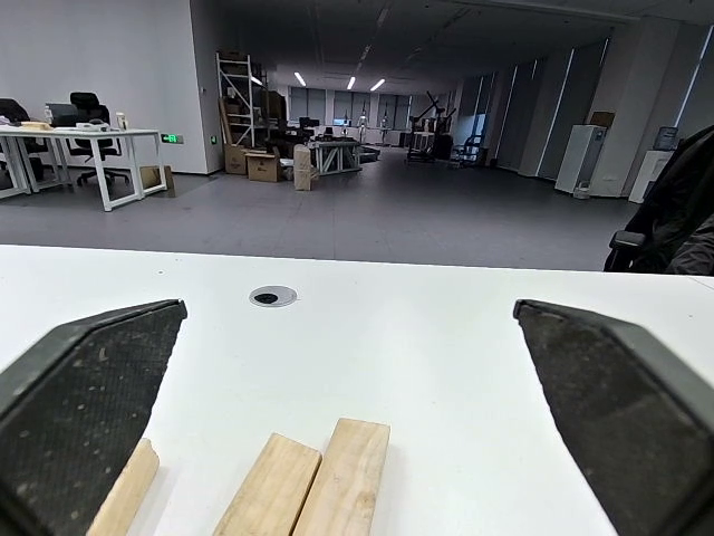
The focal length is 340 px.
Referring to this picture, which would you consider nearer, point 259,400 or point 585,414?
point 585,414

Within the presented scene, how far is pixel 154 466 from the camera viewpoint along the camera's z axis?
207 millimetres

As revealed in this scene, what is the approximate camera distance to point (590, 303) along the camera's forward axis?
18.30 inches

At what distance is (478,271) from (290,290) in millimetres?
297

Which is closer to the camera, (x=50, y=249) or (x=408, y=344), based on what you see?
(x=408, y=344)

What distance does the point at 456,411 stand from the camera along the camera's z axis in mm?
273

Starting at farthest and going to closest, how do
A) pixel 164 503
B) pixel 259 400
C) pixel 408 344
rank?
1. pixel 408 344
2. pixel 259 400
3. pixel 164 503

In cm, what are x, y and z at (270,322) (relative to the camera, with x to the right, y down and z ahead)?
(-9.0, 3.5, 37.3)

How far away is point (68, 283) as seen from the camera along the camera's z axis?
422 millimetres

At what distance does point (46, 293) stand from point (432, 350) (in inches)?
17.64

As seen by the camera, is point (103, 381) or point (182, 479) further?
point (182, 479)

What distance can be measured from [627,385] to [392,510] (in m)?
0.184

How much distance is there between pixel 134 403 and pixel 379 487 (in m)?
0.181

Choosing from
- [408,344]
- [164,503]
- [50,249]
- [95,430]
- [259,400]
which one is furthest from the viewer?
[50,249]

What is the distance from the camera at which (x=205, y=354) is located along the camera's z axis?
1.037 ft

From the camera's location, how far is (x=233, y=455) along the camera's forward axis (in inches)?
8.88

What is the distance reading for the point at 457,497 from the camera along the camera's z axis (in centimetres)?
21.0

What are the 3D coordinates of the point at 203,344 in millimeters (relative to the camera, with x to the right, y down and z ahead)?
(-144, 52, 330)

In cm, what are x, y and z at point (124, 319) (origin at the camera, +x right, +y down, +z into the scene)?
(-4.9, 0.6, 7.3)

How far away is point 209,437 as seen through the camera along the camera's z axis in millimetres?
237

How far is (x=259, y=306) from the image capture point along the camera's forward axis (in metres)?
0.402

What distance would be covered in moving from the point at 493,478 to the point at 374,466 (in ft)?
0.275

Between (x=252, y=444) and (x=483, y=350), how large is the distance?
9.46 inches
